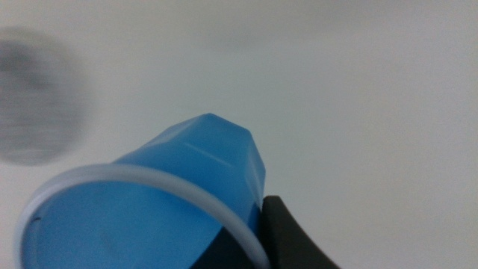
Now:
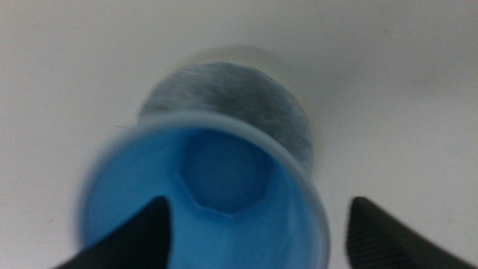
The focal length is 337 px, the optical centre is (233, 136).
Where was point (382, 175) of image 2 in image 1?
[140, 91]
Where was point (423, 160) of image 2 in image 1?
[162, 74]
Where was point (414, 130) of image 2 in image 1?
[148, 55]
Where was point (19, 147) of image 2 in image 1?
out of view
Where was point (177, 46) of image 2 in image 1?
out of view
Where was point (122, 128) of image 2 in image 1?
out of view
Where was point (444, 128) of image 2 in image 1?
[167, 48]
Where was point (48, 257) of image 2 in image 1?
out of view
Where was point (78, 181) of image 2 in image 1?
out of view
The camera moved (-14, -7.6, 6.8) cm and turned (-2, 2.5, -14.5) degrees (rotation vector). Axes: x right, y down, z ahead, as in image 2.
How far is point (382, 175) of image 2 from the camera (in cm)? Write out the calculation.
Same point in image 1: (140, 91)
Lens distortion: small
With the camera's turn undone = (140, 91) rotated by (2, -2.5, 14.5) degrees = (140, 54)
Shift in x = 140 - 382 = -242 px
Pixels from centre = 140 - 233 = -93 px
Depth = (focal length × move right - pixels from centre × move ahead) / shift = (337 × (-14) - (-93) × 6.8) / (-242) = (-4718 - (-632.4)) / (-242) = -4085.6 / (-242) = 16.9 cm
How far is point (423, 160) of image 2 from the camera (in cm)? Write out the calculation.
Same point in image 1: (162, 74)
Lens distortion: small
With the camera's turn undone = (162, 74) rotated by (2, -2.5, 14.5) degrees = (166, 43)
Shift in x = 166 - 423 = -257 px
Pixels from centre = 166 - 233 = -67 px
Depth = (focal length × move right - pixels from centre × move ahead) / shift = (337 × (-14) - (-67) × 6.8) / (-257) = (-4718 - (-455.6)) / (-257) = -4262.4 / (-257) = 16.6 cm
